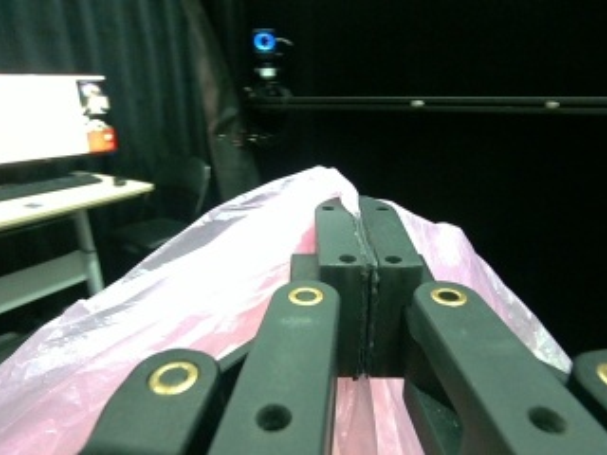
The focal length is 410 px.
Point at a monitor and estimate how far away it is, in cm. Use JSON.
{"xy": [18, 118], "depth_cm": 167.6}
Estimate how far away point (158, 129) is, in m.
2.429
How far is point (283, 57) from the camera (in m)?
1.426
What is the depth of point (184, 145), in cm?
259.5
